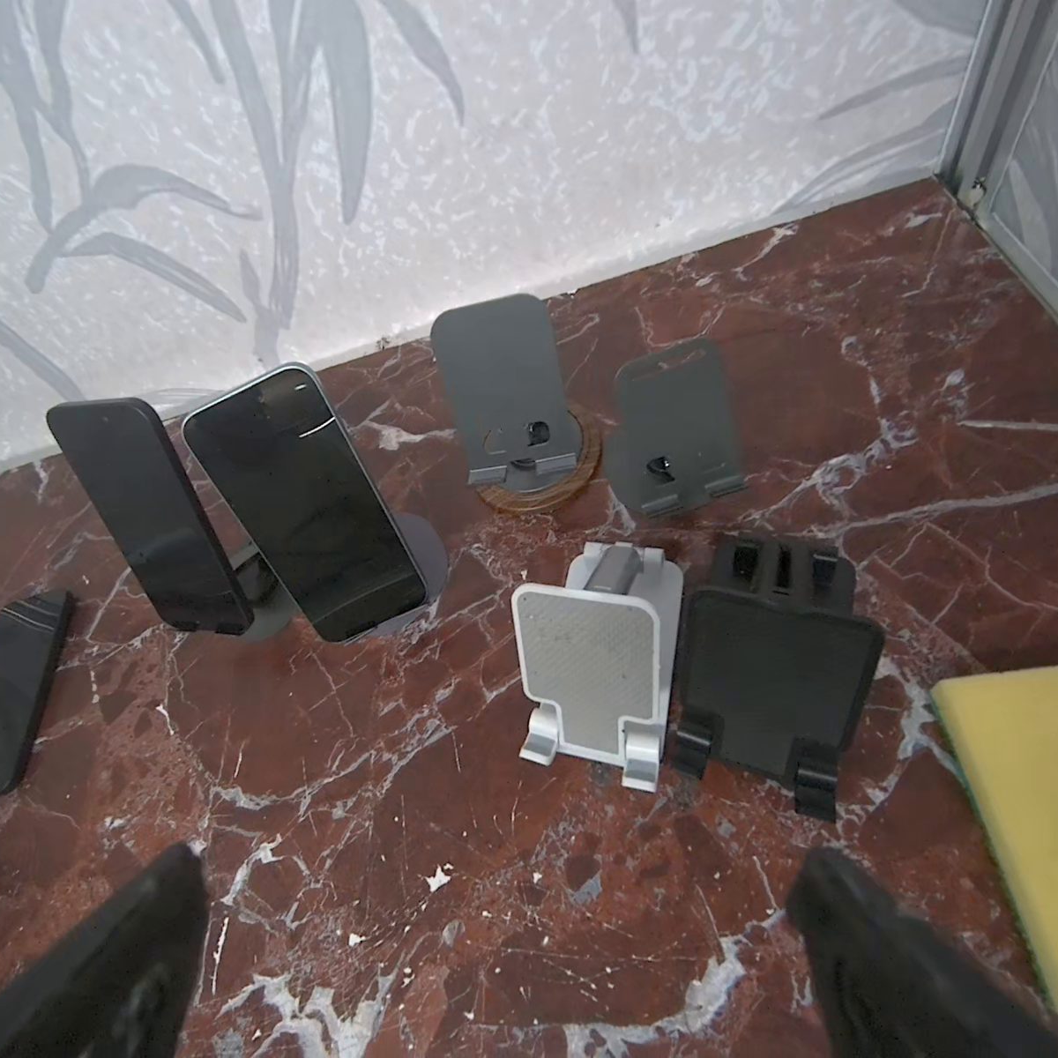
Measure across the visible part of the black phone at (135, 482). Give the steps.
Physical size: about 14.5 cm
Edge pixels: (92, 401), (215, 630)
Apparent size = sqrt((215 - 92)^2 + (630 - 401)^2) = 260 px
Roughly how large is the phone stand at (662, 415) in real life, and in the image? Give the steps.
Physical size: about 8.8 cm
Edge pixels: (650, 355), (683, 511)
Apparent size = sqrt((683 - 650)^2 + (511 - 355)^2) = 159 px
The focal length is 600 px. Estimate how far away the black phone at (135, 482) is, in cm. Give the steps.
Depth = focal length * physical size / apparent size = 600 * 14.5 / 260 = 33.5 cm
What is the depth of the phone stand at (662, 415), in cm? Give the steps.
Depth = focal length * physical size / apparent size = 600 * 8.8 / 159 = 33.2 cm
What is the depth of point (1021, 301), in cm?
37.1
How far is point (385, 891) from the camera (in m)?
0.311
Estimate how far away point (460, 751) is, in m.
0.336
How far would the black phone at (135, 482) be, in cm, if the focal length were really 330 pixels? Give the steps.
Depth = focal length * physical size / apparent size = 330 * 14.5 / 260 = 18.4 cm
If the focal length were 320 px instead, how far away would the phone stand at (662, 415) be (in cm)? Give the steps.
Depth = focal length * physical size / apparent size = 320 * 8.8 / 159 = 17.7 cm
